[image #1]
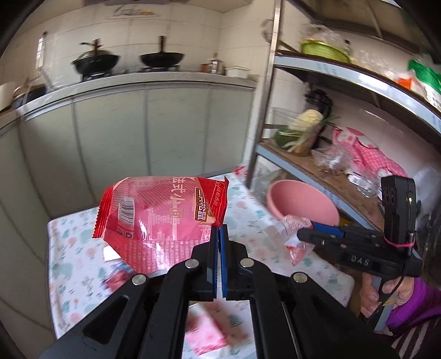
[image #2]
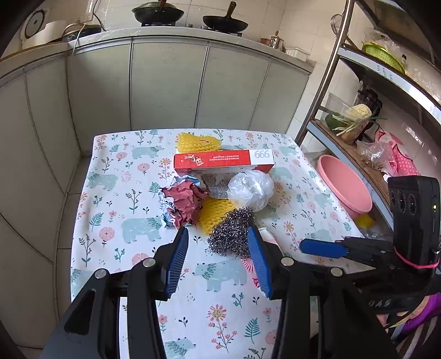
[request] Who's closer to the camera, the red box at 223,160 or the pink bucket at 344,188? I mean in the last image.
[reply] Of the red box at 223,160 and the pink bucket at 344,188, nearest the camera position is the red box.
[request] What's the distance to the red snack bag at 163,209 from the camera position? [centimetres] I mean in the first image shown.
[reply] Relative to the camera, the red snack bag at 163,209 sits at a depth of 13.3 centimeters.
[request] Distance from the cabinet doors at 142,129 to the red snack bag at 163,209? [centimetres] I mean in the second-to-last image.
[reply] Straight-line distance, the red snack bag at 163,209 to the cabinet doors at 142,129: 86.1 centimeters.
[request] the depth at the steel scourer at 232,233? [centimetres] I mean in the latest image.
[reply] Along the camera's viewing axis, the steel scourer at 232,233 is 17.2 centimeters out.
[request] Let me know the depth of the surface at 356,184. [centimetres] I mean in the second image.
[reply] The surface at 356,184 sits 44.2 centimeters from the camera.
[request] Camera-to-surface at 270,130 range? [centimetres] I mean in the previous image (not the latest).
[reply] The depth of the surface at 270,130 is 66.2 centimeters.
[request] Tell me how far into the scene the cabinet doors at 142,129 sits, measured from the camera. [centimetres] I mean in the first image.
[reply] Along the camera's viewing axis, the cabinet doors at 142,129 are 83.1 centimeters out.
